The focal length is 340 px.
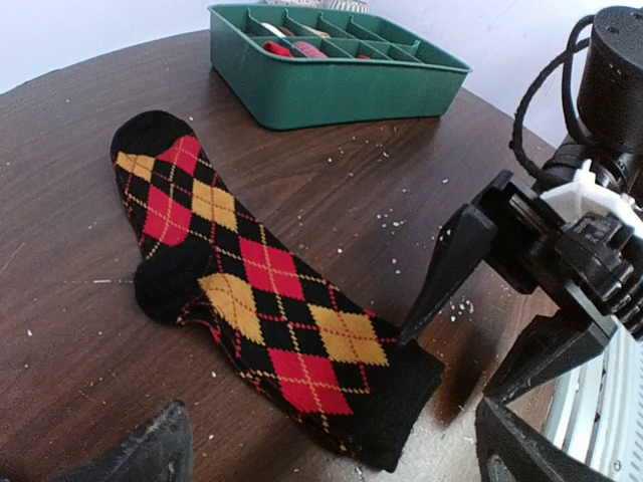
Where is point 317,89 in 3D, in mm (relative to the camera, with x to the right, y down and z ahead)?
(-12, -154, 299)

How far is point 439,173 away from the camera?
13.58 inches

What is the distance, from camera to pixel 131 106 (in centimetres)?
30.6

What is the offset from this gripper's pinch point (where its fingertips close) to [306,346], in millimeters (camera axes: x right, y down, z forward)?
(-14, 2, 89)

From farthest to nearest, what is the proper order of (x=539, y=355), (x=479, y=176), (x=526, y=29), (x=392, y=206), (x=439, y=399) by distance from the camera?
(x=526, y=29)
(x=479, y=176)
(x=392, y=206)
(x=439, y=399)
(x=539, y=355)

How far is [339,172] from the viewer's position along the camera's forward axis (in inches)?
11.93

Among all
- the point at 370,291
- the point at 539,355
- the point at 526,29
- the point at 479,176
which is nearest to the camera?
the point at 539,355

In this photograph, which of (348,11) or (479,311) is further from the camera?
(348,11)

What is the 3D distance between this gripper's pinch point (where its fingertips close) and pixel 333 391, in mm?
78

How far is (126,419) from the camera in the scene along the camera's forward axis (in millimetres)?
139

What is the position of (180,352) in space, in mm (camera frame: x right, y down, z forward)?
(-84, 57, 170)

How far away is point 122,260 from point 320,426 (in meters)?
0.162

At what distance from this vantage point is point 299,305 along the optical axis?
0.199 meters

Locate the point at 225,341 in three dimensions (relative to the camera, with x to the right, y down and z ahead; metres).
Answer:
(-0.056, 0.049, 0.169)

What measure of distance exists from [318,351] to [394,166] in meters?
0.217

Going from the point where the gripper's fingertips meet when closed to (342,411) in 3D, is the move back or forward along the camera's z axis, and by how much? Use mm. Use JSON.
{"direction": "forward", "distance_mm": 65}

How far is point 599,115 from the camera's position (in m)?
0.126

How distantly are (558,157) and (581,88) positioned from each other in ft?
0.147

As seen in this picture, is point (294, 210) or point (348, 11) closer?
point (294, 210)

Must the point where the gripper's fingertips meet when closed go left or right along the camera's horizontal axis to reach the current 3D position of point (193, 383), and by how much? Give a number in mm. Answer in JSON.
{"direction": "left", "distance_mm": 75}

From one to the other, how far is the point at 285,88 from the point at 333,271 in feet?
0.568

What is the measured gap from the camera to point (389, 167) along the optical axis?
32.7 centimetres

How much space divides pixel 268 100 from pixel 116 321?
230mm

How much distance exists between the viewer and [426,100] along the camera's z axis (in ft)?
1.289

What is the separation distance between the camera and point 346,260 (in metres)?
0.239

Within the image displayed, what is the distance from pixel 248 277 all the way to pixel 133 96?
290 millimetres

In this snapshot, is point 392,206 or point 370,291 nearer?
point 370,291
